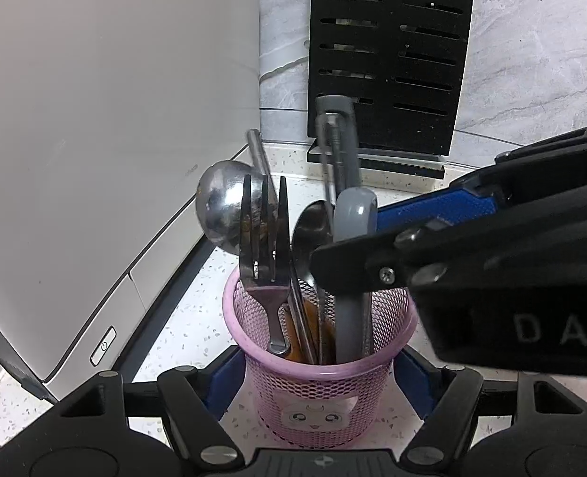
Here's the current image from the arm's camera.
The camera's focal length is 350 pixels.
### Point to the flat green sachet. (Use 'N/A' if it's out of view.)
N/A

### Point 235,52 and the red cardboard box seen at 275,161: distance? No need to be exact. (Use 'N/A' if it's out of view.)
N/A

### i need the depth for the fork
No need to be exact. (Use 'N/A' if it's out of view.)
14 cm

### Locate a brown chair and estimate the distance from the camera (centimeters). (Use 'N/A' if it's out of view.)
N/A

